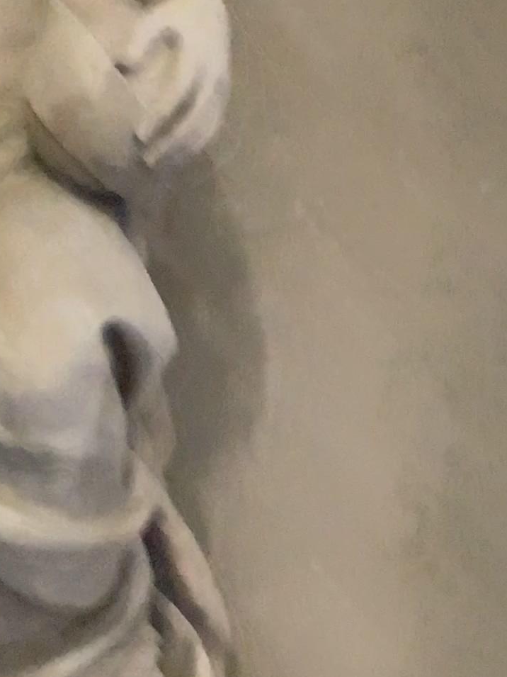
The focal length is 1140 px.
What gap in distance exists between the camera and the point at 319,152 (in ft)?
9.73

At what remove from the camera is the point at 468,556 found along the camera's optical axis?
264 cm

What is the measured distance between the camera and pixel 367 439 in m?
2.81

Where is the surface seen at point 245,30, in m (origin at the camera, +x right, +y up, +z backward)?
(-0.02, 0.83, -3.09)

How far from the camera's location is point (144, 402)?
2351mm

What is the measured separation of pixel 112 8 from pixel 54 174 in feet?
1.03

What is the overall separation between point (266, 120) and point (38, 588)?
1.49 meters

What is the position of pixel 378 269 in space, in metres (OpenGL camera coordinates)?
(0.31, 0.17, -2.86)

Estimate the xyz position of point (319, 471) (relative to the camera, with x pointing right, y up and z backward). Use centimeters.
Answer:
(16, -33, -285)

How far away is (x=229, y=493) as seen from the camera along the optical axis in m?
2.91

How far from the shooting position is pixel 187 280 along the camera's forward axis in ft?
9.92

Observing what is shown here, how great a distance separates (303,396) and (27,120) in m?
1.17

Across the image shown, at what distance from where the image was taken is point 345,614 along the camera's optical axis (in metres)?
2.78

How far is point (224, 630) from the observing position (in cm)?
268

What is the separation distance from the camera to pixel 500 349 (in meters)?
2.65
